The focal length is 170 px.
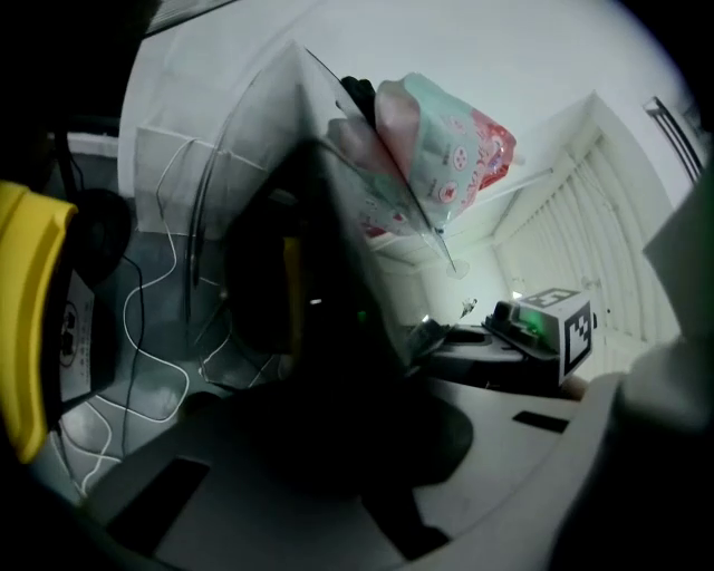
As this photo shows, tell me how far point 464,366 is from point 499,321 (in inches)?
3.50

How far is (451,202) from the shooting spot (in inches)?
5.68

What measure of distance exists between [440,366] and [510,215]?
4.28 metres

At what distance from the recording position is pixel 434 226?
0.17 meters

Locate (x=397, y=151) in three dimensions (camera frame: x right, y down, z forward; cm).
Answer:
(3.6, -12.4, 13.2)

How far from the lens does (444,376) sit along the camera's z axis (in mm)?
107

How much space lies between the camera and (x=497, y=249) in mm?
4395

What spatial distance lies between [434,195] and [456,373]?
0.15 meters

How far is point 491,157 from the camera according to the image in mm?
139

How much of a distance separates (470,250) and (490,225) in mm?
1543

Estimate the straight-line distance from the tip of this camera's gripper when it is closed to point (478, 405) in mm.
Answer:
73

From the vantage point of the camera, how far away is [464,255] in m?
4.70

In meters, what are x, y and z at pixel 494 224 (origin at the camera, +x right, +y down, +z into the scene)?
(3.162, -1.375, 3.197)

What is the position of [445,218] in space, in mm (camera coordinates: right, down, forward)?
(91, -69, 160)

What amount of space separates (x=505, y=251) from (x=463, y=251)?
1.28 meters

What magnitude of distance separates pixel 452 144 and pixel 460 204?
67mm

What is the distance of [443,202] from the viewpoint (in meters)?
0.14

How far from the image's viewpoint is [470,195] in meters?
0.16

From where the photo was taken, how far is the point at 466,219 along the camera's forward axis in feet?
8.12
